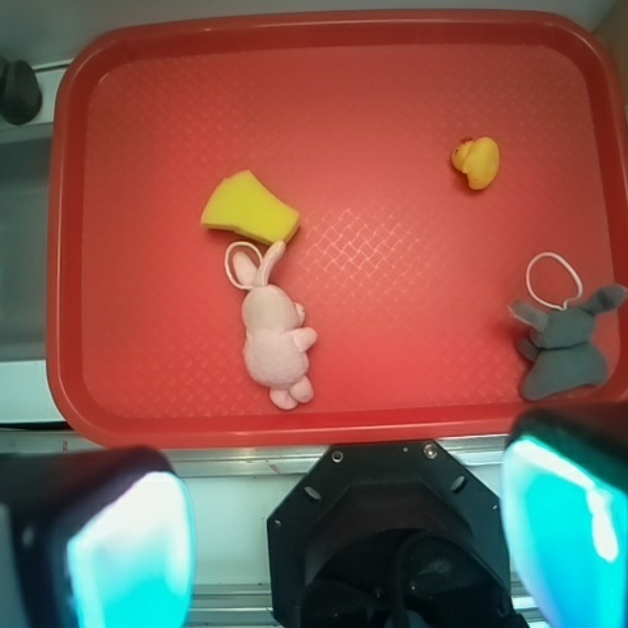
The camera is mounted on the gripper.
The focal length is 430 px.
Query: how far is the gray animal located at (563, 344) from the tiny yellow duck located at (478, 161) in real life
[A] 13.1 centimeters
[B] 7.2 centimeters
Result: [A] 13.1 centimeters
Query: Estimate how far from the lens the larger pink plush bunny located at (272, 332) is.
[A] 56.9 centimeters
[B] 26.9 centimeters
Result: [B] 26.9 centimeters
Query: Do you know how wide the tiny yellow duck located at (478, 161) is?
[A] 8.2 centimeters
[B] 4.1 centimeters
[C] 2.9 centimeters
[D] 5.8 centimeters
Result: [C] 2.9 centimeters
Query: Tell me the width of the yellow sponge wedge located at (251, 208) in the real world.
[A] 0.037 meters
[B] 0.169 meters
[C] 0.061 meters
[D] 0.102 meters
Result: [A] 0.037 meters
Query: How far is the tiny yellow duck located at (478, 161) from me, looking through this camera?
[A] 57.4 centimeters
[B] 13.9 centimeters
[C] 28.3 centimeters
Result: [C] 28.3 centimeters
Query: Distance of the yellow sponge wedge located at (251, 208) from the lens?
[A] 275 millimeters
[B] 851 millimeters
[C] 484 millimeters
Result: [A] 275 millimeters
